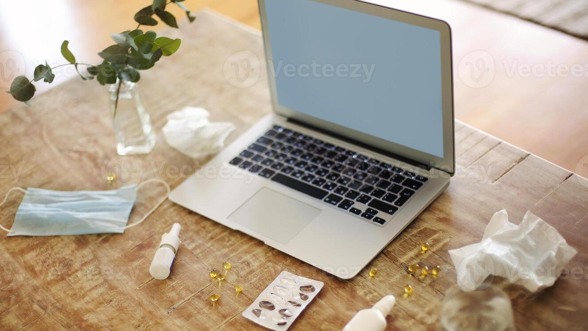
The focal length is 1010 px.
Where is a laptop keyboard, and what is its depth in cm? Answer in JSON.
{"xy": [331, 174], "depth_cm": 145.5}
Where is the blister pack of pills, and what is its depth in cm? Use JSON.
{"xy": [282, 301], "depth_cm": 129.6}
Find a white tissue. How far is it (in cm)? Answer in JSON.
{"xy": [514, 254], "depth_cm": 127.4}
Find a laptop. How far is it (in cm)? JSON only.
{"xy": [336, 131], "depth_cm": 151.3}
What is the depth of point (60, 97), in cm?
173.4
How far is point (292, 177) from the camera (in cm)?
146.9
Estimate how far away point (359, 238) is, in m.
1.354
